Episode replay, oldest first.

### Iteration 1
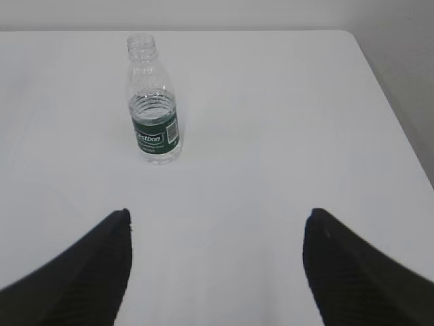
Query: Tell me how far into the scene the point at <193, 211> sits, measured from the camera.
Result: That's 41.4 cm.
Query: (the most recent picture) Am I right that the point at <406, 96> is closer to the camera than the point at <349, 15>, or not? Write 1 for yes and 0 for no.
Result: 0
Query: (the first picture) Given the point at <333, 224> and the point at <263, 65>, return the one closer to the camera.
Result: The point at <333, 224> is in front.

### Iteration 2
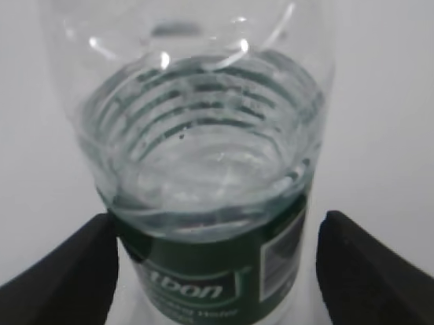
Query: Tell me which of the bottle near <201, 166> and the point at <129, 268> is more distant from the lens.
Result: Farther: the bottle near <201, 166>
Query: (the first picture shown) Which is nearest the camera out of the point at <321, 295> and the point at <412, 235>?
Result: The point at <321, 295>.
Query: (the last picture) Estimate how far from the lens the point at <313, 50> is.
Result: Close to 26.5 cm.
